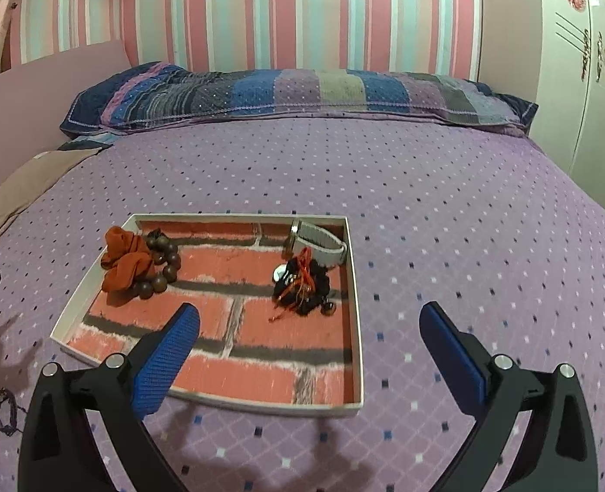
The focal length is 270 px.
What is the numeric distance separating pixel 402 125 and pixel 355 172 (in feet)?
1.520

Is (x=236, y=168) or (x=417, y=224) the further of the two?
(x=236, y=168)

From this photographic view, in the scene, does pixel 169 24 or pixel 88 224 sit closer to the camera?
pixel 88 224

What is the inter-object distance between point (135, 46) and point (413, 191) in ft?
6.317

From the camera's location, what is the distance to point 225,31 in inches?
44.99

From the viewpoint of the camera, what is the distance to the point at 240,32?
1.147 m

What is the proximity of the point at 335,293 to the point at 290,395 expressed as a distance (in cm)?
12.5

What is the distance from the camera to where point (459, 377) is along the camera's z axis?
7.1 cm

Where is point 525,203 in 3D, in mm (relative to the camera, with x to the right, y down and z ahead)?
(484, -84, 429)

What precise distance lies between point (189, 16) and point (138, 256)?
1.657 metres

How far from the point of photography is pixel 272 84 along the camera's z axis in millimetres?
845

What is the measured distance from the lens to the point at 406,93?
822 mm

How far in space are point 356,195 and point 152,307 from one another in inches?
14.04

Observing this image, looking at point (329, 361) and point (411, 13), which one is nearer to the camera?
point (329, 361)

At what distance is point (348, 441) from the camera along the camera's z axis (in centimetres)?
17.3

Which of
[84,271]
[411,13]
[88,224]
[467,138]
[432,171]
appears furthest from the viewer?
[411,13]

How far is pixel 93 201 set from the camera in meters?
0.473

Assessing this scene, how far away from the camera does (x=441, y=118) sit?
83.5cm

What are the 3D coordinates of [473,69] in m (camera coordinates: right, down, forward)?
(1.050, -1.061, 1.122)

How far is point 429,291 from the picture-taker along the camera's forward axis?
0.289 m

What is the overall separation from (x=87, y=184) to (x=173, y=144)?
304mm

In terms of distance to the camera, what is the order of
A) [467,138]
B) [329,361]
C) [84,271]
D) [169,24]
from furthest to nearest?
[169,24] → [467,138] → [84,271] → [329,361]

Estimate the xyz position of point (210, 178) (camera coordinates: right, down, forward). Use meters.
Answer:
(-0.188, -0.135, 0.512)
